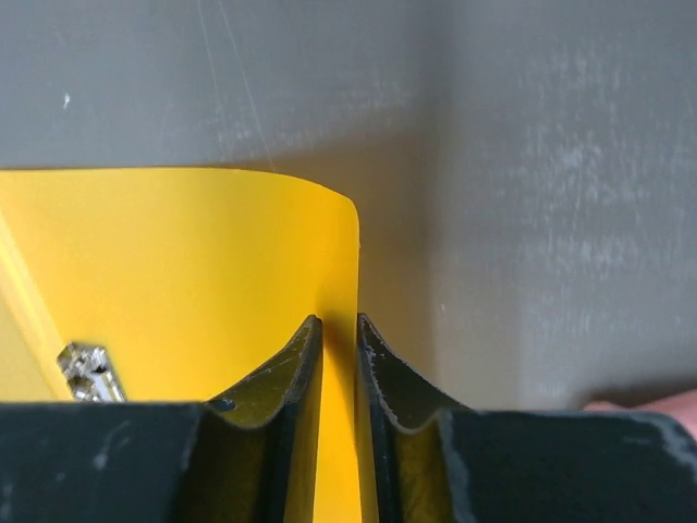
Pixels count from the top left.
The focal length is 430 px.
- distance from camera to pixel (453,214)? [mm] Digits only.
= 159
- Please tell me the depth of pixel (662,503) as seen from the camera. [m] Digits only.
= 0.030
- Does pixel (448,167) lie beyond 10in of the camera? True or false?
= False
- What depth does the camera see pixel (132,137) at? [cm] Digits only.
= 18.1
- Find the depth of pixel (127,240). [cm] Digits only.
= 20.1
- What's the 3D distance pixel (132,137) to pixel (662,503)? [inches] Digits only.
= 8.0
